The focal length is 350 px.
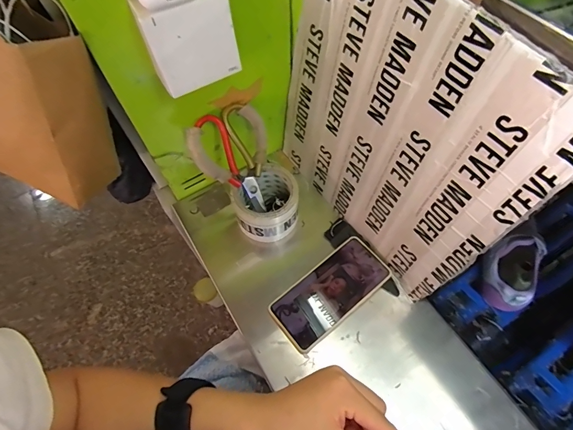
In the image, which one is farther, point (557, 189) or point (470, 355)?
point (470, 355)

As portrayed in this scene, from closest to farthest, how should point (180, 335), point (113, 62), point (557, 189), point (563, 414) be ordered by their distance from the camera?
point (557, 189), point (113, 62), point (563, 414), point (180, 335)

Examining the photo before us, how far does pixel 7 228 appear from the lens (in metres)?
1.482

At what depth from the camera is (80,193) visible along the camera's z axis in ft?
1.450

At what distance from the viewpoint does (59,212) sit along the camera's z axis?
1.489 m

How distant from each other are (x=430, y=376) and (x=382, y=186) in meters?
0.249

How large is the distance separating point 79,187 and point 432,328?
19.44 inches

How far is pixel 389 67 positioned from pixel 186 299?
44.36 inches

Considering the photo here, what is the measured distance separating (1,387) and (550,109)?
45.0 cm

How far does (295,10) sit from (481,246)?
0.349m

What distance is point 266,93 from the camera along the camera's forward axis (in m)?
0.511

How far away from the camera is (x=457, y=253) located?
376mm

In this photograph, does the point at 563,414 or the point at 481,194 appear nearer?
the point at 481,194

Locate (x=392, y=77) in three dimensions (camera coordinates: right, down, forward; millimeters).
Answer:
(109, -141, 356)

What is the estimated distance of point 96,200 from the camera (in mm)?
1465

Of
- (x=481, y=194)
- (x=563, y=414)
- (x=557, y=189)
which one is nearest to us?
(x=557, y=189)

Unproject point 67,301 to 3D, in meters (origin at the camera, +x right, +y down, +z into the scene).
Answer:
(-0.803, 0.318, 1.268)

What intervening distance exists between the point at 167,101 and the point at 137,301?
98.7 cm

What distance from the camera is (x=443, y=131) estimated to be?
32.7 centimetres

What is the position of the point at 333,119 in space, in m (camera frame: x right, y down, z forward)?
(0.064, -0.129, 0.466)

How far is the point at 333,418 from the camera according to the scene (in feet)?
0.906

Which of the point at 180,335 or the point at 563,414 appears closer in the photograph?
the point at 563,414

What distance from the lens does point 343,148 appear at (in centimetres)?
47.1
